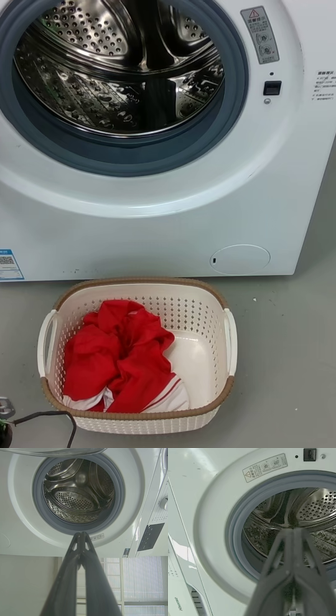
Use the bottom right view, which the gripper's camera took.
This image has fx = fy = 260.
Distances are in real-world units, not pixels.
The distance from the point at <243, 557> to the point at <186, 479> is 22 cm.
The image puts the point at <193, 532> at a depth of 54 cm.
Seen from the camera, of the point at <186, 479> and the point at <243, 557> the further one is the point at <243, 557>.
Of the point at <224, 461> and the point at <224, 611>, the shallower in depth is the point at <224, 461>.
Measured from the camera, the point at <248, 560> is 61 cm away.
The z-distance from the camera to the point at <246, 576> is 63 cm.
